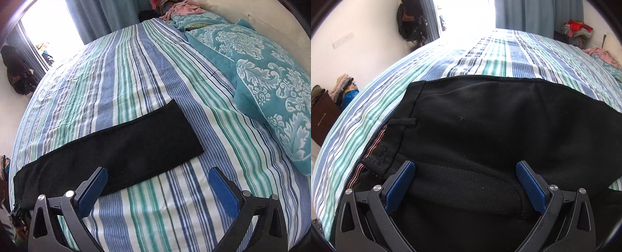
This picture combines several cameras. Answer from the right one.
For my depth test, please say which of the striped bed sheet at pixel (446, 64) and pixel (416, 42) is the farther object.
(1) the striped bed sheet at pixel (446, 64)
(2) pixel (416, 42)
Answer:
(2) pixel (416, 42)
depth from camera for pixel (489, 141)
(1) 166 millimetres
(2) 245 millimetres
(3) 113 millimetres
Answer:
(3) 113 millimetres
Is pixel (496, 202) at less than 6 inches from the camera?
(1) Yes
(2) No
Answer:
(1) Yes
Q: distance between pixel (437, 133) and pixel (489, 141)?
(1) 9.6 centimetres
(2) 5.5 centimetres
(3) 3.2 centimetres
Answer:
(2) 5.5 centimetres
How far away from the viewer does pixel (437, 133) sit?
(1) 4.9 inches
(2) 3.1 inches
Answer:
(1) 4.9 inches
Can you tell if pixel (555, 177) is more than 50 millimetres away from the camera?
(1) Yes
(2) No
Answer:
(1) Yes
